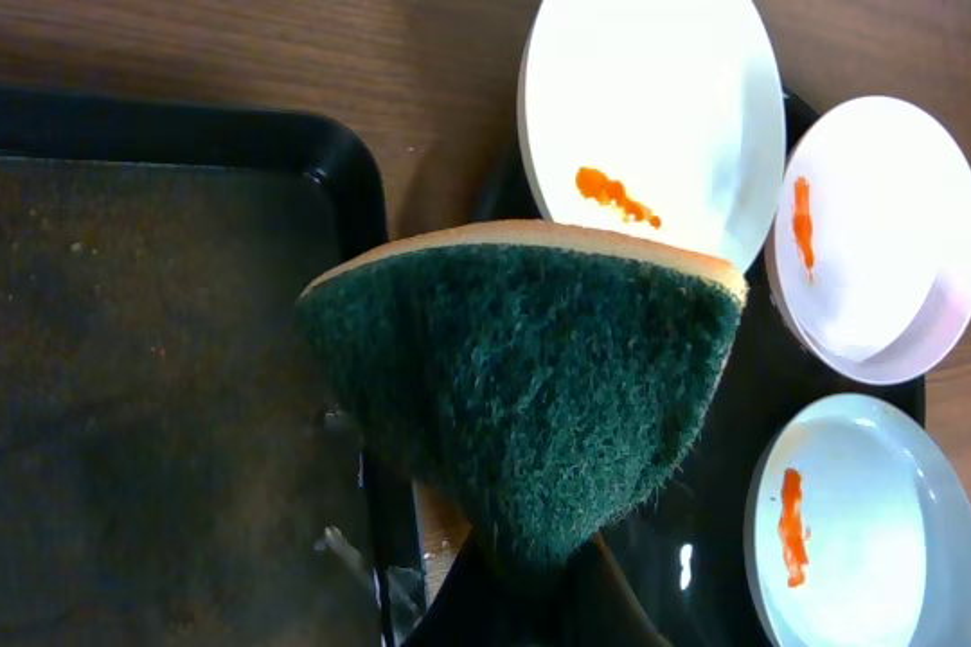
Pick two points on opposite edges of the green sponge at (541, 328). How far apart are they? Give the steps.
Real size: about 4.1 cm
Edges: (403, 466), (630, 240)
Size in pixels = sqrt((630 - 403)^2 + (466 - 240)^2) = 320 px
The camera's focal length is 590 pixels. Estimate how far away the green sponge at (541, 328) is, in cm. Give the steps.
Distance from the camera = focal length * real size / size in pixels = 590 * 4.1 / 320 = 7.6 cm
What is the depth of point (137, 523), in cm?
19.9
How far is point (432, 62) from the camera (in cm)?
27.3
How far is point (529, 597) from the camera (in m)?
0.076
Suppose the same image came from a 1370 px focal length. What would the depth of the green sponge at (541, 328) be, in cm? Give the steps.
Distance from the camera = focal length * real size / size in pixels = 1370 * 4.1 / 320 = 17.6 cm
